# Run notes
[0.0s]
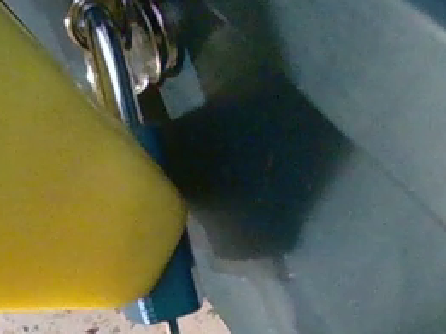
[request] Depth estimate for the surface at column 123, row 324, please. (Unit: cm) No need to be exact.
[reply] I'd estimate 17 cm.
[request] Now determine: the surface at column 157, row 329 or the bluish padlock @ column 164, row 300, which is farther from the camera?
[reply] That's the surface at column 157, row 329.
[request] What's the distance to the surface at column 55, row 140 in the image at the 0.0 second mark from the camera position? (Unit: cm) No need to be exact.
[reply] It's 7 cm away.
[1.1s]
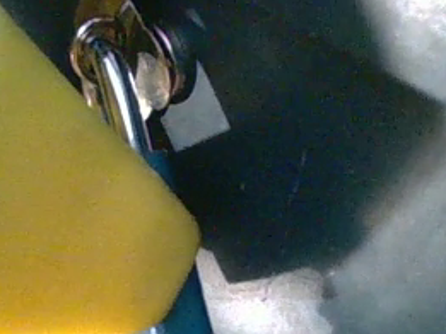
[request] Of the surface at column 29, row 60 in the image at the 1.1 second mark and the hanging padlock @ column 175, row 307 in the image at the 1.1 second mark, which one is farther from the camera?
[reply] The hanging padlock @ column 175, row 307 in the image at the 1.1 second mark is more distant.
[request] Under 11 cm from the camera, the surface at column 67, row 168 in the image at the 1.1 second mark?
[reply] yes
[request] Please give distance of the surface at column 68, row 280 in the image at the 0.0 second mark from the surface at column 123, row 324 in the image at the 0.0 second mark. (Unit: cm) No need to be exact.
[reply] Close to 9 cm.
